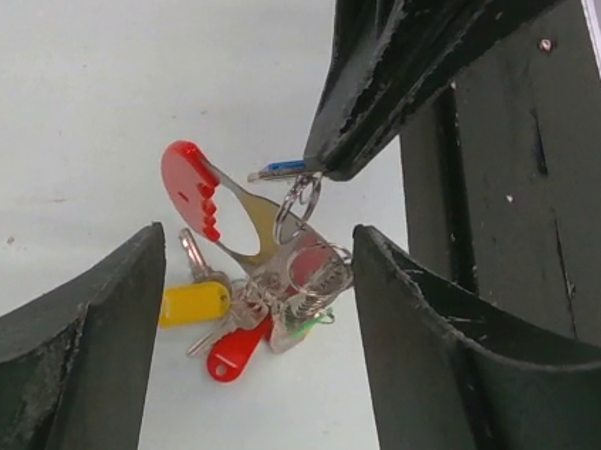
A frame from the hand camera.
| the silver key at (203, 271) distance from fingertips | 8 in |
